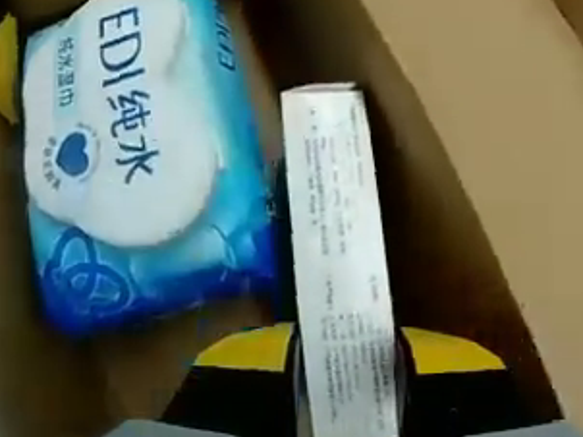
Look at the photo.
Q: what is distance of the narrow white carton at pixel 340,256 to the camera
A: It's roughly 12.1 cm from the lens.
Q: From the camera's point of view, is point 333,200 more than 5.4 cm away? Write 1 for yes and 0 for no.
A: 1
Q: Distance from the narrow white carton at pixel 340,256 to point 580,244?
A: 8.1 cm
